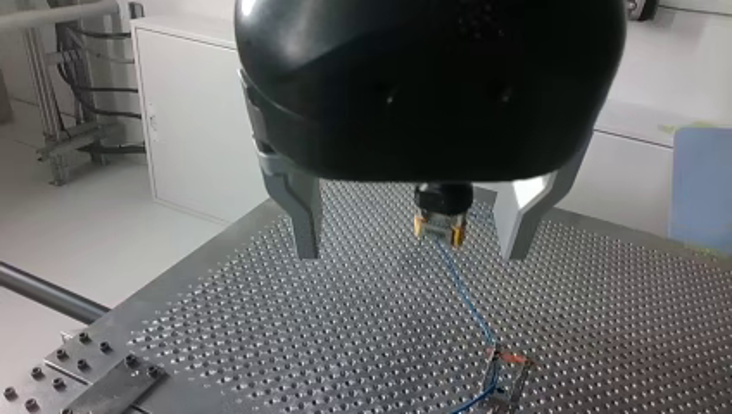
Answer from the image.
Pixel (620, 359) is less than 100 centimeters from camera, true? yes
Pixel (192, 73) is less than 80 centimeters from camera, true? no
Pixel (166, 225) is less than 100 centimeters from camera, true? no
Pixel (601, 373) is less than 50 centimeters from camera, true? no
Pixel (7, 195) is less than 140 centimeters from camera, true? no
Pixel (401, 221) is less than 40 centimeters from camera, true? no
